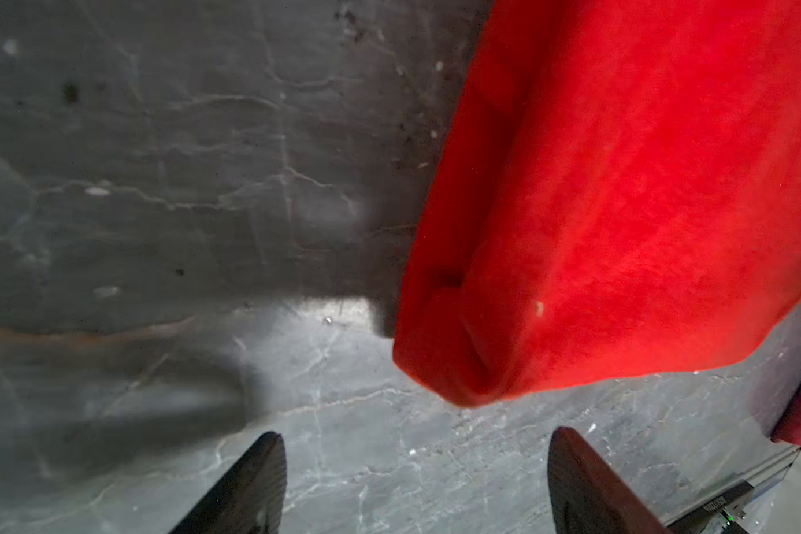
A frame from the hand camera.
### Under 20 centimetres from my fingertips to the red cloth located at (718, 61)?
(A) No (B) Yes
(B)

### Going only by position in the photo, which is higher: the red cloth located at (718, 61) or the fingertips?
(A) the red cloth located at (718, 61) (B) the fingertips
(A)

